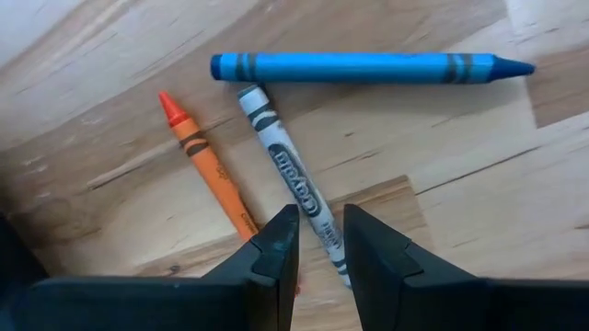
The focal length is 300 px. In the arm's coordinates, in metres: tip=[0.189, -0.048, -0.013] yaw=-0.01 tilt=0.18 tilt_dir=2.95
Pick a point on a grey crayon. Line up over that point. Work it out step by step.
Grey crayon: at (293, 176)
Where the gripper would land: (323, 219)
Gap right in the picture ~ -0.010 m
Gap up in the picture ~ 0.017 m
Picture right, in the arm's axes = (cos(yaw), sin(yaw)) = (cos(-0.01), sin(-0.01)) = (1.000, -0.010)
Picture up, in the arm's axes = (-sin(yaw), cos(yaw)) = (0.010, 1.000)
Move = gap right * picture right + gap up * picture up = -0.010 * (1.000, -0.010) + 0.017 * (0.010, 1.000) = (-0.010, 0.017) m
New position = tip + move = (0.189, -0.048) + (-0.010, 0.017) = (0.179, -0.031) m
Distance to move = sqrt((-0.010)**2 + 0.017**2) = 0.01972 m
Lined up to begin with (within 0.02 m)? 0.01972 < 0.02, so yes
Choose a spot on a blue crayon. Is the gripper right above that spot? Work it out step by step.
Blue crayon: at (367, 67)
Where the gripper would land: (323, 219)
Gap right in the picture ~ 0.012 m
Gap up in the picture ~ 0.053 m
Picture right, in the arm's axes = (cos(yaw), sin(yaw)) = (cos(-0.01), sin(-0.01)) = (1.000, -0.010)
Picture up, in the arm's axes = (-sin(yaw), cos(yaw)) = (0.010, 1.000)
Move = gap right * picture right + gap up * picture up = 0.012 * (1.000, -0.010) + 0.053 * (0.010, 1.000) = (0.013, 0.053) m
New position = tip + move = (0.189, -0.048) + (0.013, 0.053) = (0.202, 0.005) m
Distance to move = sqrt(0.013**2 + 0.053**2) = 0.055 m
Lined up (within 0.02 m)? 0.055 >= 0.02, so no
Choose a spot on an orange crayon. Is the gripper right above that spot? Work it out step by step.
Orange crayon: at (206, 165)
Where the gripper would land: (323, 219)
Gap right in the picture ~ -0.042 m
Gap up in the picture ~ 0.020 m
Picture right, in the arm's axes = (cos(yaw), sin(yaw)) = (cos(-0.01), sin(-0.01)) = (1.000, -0.010)
Picture up, in the arm's axes = (-sin(yaw), cos(yaw)) = (0.010, 1.000)
Move = gap right * picture right + gap up * picture up = -0.042 * (1.000, -0.010) + 0.020 * (0.010, 1.000) = (-0.042, 0.020) m
New position = tip + move = (0.189, -0.048) + (-0.042, 0.020) = (0.147, -0.028) m
Distance to move = sqrt((-0.042)**2 + 0.020**2) = 0.047 m
Lined up (within 0.02 m)? 0.047 >= 0.02, so no
